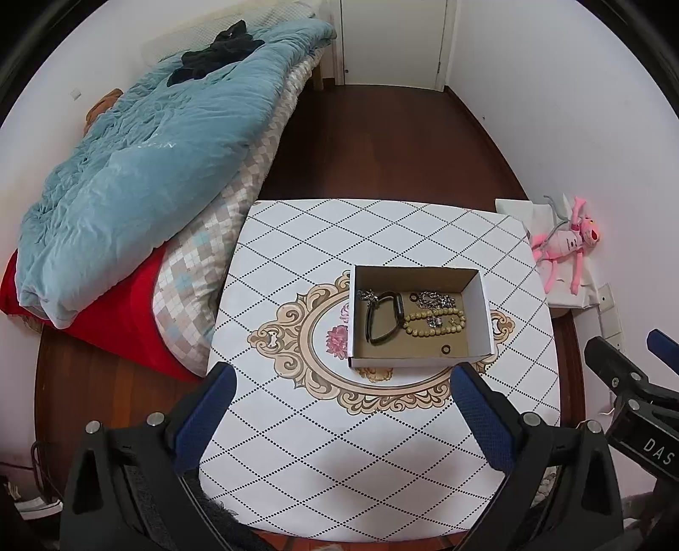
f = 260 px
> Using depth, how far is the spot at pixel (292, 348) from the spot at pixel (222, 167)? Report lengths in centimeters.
It's about 36.1 centimeters.
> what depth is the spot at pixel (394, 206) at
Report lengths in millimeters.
452 millimeters.
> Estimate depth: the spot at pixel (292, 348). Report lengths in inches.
13.7 inches, roughly.
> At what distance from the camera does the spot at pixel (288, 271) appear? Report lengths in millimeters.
I'd estimate 400 millimeters.
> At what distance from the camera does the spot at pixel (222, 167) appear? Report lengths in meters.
The spot at pixel (222, 167) sits about 0.423 meters away.
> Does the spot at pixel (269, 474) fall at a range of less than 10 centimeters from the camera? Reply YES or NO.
NO.
